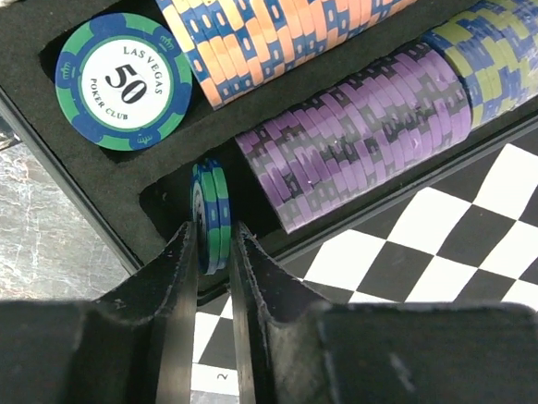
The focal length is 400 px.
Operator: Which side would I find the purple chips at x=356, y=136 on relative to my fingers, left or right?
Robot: Right.
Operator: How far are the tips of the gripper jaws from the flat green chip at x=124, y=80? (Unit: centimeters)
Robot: Roughly 6.3 cm.
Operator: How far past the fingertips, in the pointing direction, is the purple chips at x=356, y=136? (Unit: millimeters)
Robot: Roughly 6 mm.
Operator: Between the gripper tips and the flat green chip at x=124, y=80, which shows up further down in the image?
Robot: The gripper tips.
